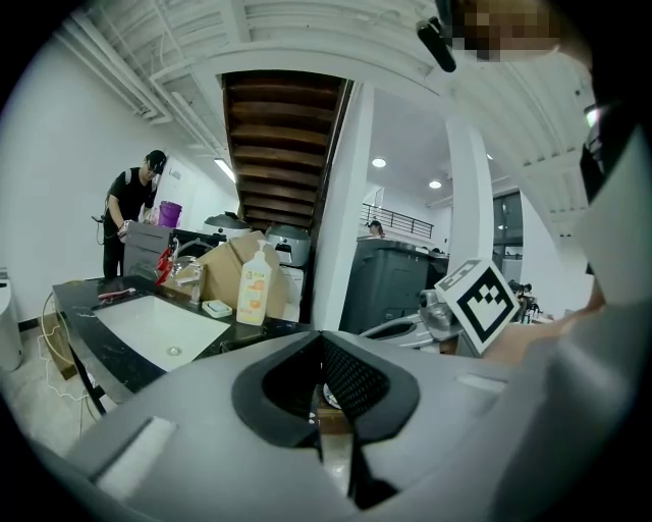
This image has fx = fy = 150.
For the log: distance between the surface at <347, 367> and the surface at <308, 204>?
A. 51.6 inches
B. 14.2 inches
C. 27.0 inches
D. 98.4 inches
D
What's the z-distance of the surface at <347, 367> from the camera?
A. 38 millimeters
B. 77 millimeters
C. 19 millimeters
B
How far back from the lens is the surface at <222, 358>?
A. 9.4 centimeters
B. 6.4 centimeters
B
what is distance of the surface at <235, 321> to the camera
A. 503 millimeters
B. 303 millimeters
A
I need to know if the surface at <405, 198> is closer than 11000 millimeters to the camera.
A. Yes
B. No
A
